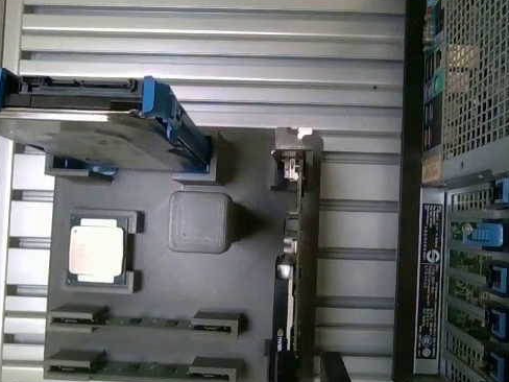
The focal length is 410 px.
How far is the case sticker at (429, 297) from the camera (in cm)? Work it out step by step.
True span ≈ 13.1 cm
Opposite edges: (426, 373), (433, 203)
Apparent span = √((433 - 426)² + (373 - 203)²) = 170 px
Depth = focal length × true span / apparent span = 410 × 13.1 / 170 = 31.6 cm
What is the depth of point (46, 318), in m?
0.313
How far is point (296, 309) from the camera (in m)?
0.257
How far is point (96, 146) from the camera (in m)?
0.245
